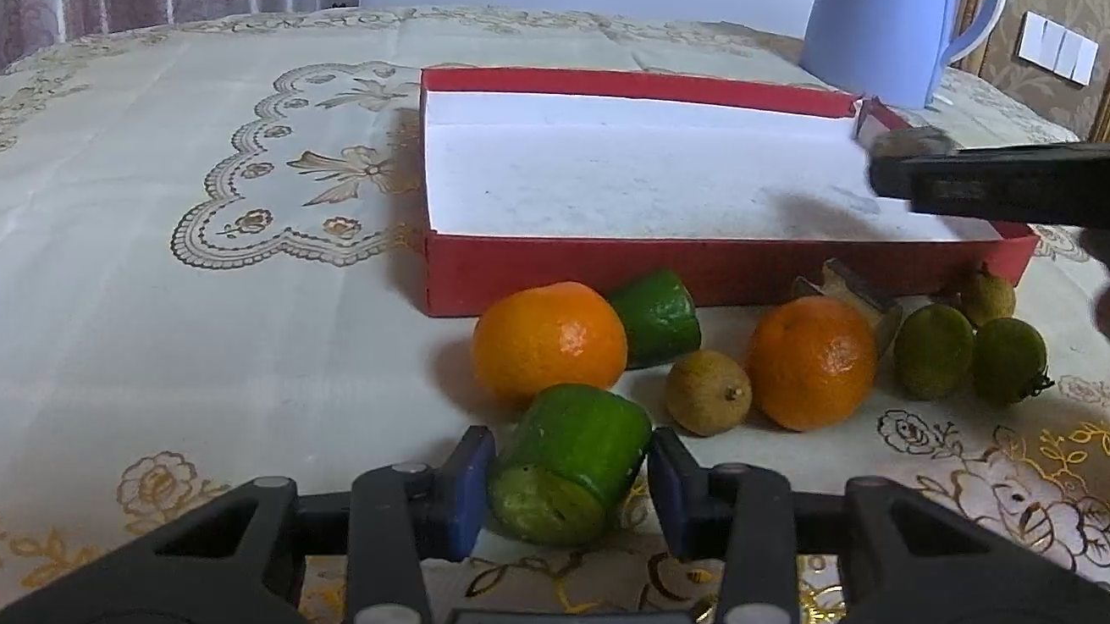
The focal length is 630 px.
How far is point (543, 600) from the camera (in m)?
0.134
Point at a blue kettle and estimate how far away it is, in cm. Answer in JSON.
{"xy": [880, 23], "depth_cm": 52.9}
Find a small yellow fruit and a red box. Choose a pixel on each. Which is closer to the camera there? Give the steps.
Small yellow fruit: pixel (707, 386), depth: about 18.0 cm
Red box: pixel (599, 179), depth: about 31.8 cm
Comparison: 18.0 < 31.8
Answer: small yellow fruit
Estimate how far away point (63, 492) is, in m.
0.131
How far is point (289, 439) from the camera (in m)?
0.167
